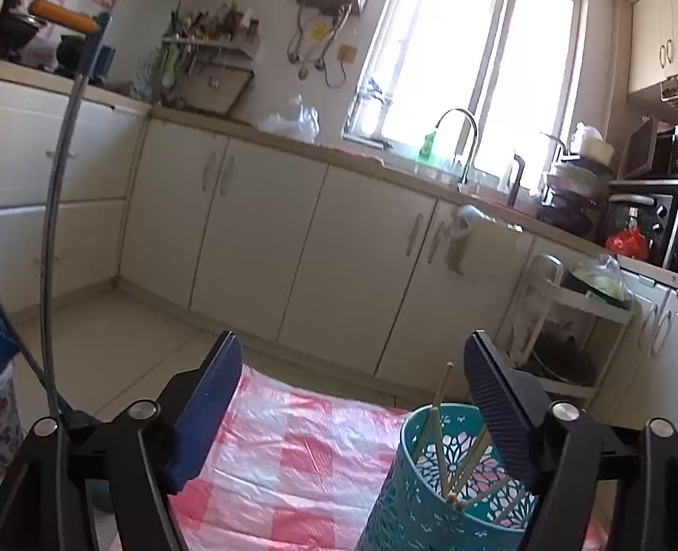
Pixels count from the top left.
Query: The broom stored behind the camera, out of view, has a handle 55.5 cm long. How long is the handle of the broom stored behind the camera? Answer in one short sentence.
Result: The broom's handle is 55.5 cm long.
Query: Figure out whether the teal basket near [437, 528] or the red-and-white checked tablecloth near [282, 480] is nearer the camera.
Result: The teal basket is closer to the camera.
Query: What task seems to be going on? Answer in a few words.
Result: Handling sticks in a basket
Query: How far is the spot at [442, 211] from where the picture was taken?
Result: Around 1.2 metres.
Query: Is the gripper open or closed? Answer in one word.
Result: Open
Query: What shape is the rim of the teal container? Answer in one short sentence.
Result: The rim of the teal container is round.
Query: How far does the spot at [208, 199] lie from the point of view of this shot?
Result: I'd estimate 1.3 metres.
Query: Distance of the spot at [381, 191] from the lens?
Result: 1.2 metres.
